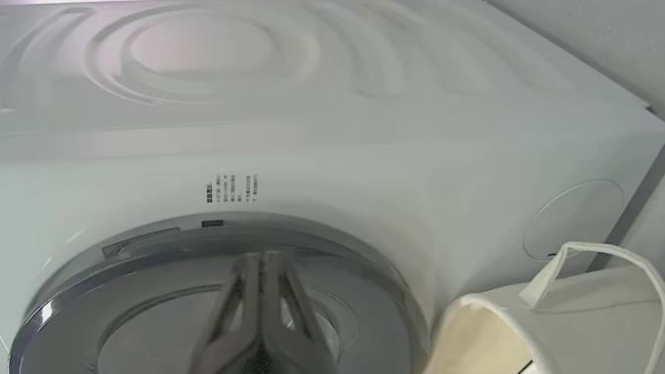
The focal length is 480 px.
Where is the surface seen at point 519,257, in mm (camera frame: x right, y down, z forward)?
(207, 79, 570)

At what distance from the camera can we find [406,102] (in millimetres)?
503

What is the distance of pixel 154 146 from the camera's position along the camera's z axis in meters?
0.400

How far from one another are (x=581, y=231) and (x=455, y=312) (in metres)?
0.163

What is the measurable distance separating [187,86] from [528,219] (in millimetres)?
383

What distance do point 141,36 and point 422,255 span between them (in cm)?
42.9

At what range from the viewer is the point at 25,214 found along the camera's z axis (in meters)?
0.391

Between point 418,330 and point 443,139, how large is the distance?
8.46 inches

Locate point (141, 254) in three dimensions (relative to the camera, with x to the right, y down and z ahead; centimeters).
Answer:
(-16.9, 6.0, 40.6)

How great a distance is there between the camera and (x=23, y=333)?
42.9 centimetres

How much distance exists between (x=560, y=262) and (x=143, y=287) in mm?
384

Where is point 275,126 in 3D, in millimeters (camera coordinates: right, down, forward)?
(-53, -56, 444)

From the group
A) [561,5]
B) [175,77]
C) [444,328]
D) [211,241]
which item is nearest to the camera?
[211,241]

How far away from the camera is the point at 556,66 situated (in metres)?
0.603

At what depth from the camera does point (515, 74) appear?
1.879 feet

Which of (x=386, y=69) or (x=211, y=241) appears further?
(x=386, y=69)

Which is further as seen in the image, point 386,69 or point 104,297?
point 386,69

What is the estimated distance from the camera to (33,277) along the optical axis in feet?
1.434

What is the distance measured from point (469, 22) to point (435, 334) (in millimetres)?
430

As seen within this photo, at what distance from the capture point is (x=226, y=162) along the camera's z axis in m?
0.408

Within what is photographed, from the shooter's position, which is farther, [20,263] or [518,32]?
[518,32]

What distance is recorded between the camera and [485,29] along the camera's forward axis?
694mm

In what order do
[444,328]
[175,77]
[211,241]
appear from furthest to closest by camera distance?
[444,328] → [175,77] → [211,241]
